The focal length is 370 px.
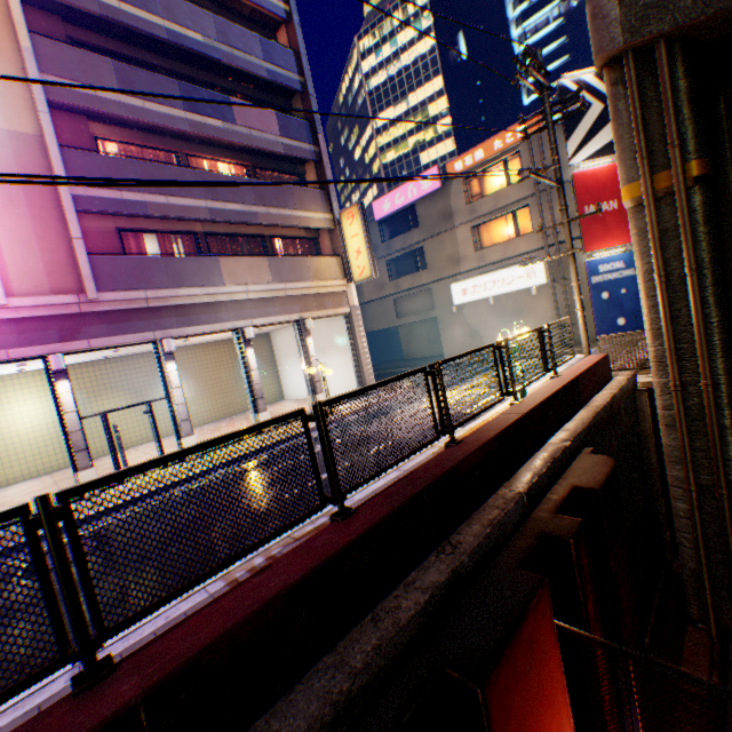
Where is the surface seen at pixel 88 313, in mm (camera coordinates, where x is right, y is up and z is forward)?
(-8206, 1540, 10828)

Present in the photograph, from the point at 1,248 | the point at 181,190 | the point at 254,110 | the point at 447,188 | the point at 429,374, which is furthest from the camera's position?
the point at 447,188

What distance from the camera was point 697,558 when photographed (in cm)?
886

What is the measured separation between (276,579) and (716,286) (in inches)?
409

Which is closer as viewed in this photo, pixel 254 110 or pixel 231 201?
pixel 231 201

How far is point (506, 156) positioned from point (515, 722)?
24.4 meters

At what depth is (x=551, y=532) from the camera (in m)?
4.84

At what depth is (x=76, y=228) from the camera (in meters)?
10.5

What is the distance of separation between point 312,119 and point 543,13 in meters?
43.6

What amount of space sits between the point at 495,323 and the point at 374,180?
1895cm

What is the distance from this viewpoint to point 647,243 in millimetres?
8594

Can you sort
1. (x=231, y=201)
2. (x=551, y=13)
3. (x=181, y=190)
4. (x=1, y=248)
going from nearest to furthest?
1. (x=1, y=248)
2. (x=181, y=190)
3. (x=231, y=201)
4. (x=551, y=13)

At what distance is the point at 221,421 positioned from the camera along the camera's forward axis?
20172 millimetres

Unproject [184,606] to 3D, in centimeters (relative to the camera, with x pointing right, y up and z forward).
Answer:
(-232, -309, 469)

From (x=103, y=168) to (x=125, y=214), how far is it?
136cm

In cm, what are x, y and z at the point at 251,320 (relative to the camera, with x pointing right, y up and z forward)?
(-451, 177, 1437)

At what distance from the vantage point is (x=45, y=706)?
3604mm

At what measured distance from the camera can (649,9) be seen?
7.35 metres

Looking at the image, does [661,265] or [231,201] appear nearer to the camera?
[661,265]

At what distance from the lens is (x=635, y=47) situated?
25.5 ft

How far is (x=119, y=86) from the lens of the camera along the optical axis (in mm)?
11734

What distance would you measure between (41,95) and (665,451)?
63.2 feet

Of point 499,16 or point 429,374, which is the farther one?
point 499,16
